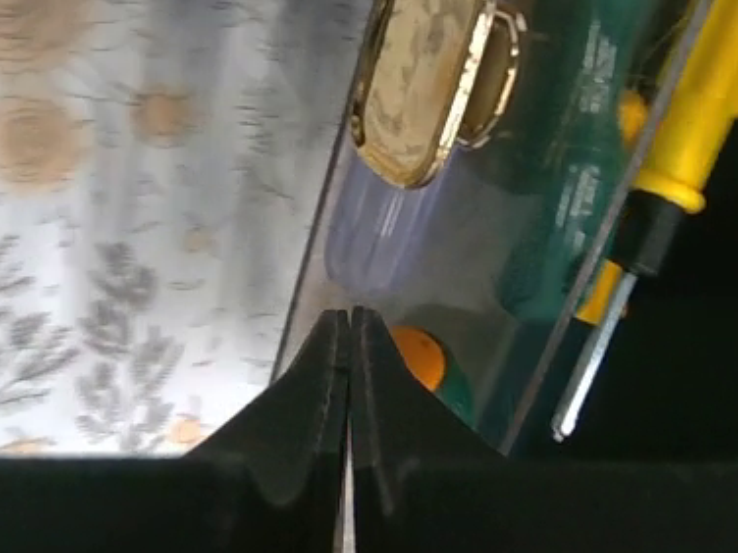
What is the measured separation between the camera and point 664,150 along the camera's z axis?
0.167 m

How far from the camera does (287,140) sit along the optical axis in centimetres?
26.0

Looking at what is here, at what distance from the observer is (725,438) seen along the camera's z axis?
0.182 meters

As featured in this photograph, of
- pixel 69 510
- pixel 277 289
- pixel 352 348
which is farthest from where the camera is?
pixel 277 289

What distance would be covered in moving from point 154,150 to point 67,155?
1.03 inches

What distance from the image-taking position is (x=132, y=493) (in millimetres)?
34

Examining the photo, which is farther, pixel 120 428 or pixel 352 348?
pixel 120 428

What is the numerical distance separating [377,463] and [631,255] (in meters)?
0.111

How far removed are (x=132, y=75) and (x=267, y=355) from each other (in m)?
0.129

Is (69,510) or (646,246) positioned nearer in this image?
(69,510)

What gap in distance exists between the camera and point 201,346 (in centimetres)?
29.1

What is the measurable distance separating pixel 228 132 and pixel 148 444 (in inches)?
5.22

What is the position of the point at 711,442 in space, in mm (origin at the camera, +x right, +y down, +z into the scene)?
(81, 39, 185)

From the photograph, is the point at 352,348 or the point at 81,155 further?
the point at 81,155

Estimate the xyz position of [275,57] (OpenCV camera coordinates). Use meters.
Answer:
(-0.030, -0.070, 0.241)

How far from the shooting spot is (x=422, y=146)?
146 millimetres

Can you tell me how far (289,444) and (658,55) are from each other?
0.425 ft

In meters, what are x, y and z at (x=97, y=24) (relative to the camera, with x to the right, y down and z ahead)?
(-0.076, -0.071, 0.210)

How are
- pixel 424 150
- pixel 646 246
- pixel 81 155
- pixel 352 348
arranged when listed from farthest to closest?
pixel 81 155 > pixel 646 246 > pixel 424 150 > pixel 352 348

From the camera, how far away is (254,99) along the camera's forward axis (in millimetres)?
246

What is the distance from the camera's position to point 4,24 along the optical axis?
0.198 metres

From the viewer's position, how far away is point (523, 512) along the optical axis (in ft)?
0.110

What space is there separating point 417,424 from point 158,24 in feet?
0.559
